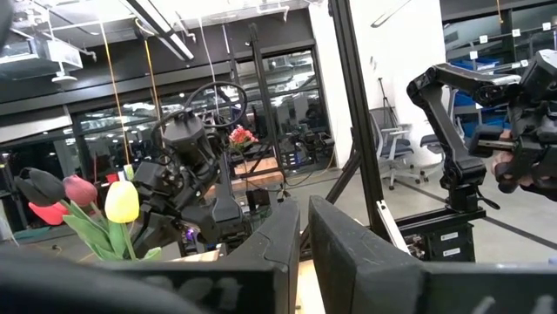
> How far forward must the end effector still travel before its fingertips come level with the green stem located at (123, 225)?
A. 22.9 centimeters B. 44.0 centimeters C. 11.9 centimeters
A
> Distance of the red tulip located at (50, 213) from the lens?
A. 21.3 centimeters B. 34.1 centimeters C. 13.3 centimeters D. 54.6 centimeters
B
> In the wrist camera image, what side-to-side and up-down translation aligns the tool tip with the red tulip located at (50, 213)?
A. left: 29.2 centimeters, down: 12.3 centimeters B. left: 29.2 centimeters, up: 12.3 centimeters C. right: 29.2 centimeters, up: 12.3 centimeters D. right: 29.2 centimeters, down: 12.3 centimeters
A
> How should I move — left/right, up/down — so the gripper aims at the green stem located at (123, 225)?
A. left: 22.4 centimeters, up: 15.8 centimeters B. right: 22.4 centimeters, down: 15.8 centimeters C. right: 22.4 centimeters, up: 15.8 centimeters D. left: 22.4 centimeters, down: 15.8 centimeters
D
